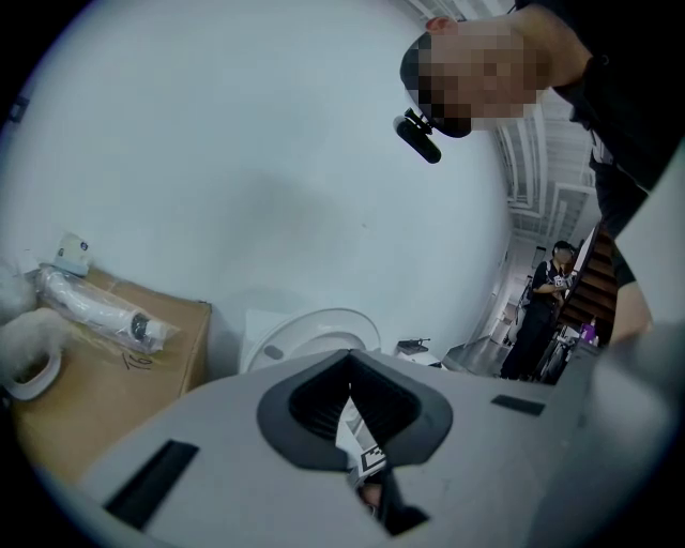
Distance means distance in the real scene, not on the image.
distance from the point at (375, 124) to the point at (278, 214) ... 477 millimeters
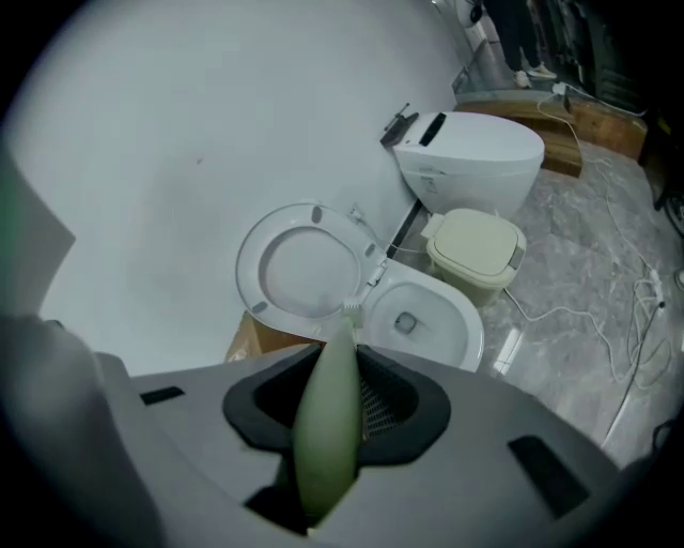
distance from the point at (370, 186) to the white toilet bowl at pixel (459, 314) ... 643 millimeters
